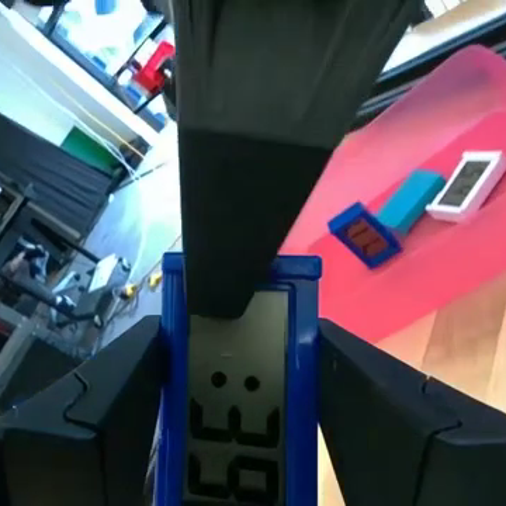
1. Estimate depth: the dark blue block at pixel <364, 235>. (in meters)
0.398 meters
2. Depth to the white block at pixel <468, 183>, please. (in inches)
14.5 inches
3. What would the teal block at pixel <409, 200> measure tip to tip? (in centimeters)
6.2 centimeters
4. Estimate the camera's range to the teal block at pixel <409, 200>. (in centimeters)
40.9 centimeters
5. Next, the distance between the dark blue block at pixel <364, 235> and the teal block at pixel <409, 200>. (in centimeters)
5.7 centimeters
